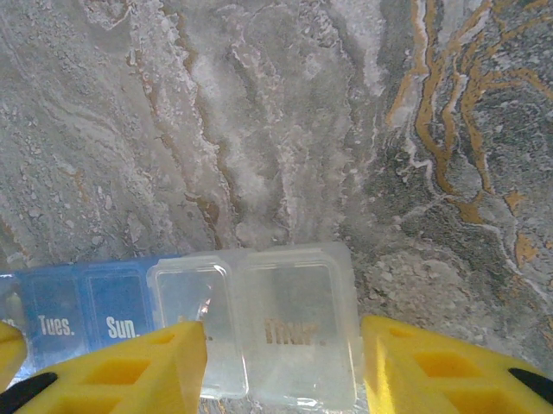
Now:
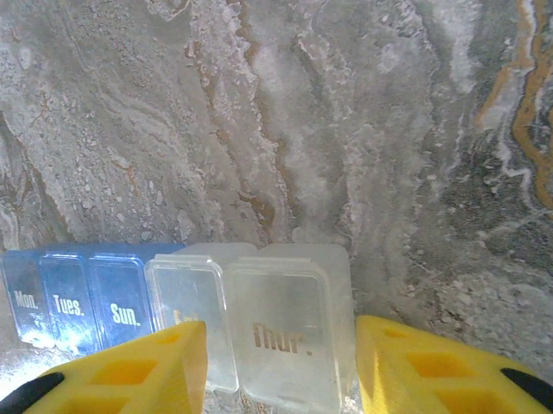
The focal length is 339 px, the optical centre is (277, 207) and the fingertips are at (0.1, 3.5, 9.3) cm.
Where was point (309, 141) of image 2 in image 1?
[247, 143]
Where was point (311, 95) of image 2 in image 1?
[246, 100]
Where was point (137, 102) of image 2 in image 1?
[82, 109]
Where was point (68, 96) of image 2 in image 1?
[9, 104]
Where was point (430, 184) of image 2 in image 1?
[353, 177]
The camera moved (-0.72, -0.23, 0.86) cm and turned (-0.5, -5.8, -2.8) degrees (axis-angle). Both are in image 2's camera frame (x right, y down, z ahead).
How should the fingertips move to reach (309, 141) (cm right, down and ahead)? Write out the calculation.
Match in image 1: (247, 143)
Lens distortion: small
Corrected for the turn = (247, 143) rotated by (0.5, 5.8, 2.8) degrees = (285, 140)
Shift in x = 285 - 309 = -24 px
Pixels from centre = 285 - 277 = 8 px
Depth = (focal length · move right - pixels from centre · move ahead) / shift = (339 · (-0.72) - 8 · 0.86) / (-24) = (-244.08 - 6.88) / (-24) = -250.96 / (-24) = 10.5 cm
Right of the camera = (x - centre x) · depth / focal length = (309 - 277) · 10.5 / 339 = 1.0 cm
Down from the camera = (y - centre y) · depth / focal length = (141 - 207) · 10.5 / 339 = -2.0 cm
Offset = (right, down, depth) - fingertips = (1.0, -2.0, 10.5) - (0.1, 3.5, 9.3) = (0.9, -5.5, 1.2) cm
Between the fingers? no
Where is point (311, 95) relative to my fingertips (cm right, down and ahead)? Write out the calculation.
Match in image 1: (246, 100)
Lens distortion: small
Corrected for the turn = (246, 100) rotated by (0.5, 5.8, 2.8) degrees = (286, 97)
Shift in x = 286 - 311 = -25 px
Pixels from centre = 286 - 277 = 9 px
Depth = (focal length · move right - pixels from centre · move ahead) / shift = (339 · (-0.72) - 9 · 0.86) / (-25) = (-244.08 - 7.74) / (-25) = -251.82 / (-25) = 10.1 cm
Right of the camera = (x - centre x) · depth / focal length = (311 - 277) · 10.1 / 339 = 1.0 cm
Down from the camera = (y - centre y) · depth / focal length = (95 - 207) · 10.1 / 339 = -3.3 cm
Offset = (right, down, depth) - fingertips = (1.0, -3.3, 10.1) - (0.1, 3.5, 9.3) = (0.9, -6.8, 0.8) cm
Between the fingers? no
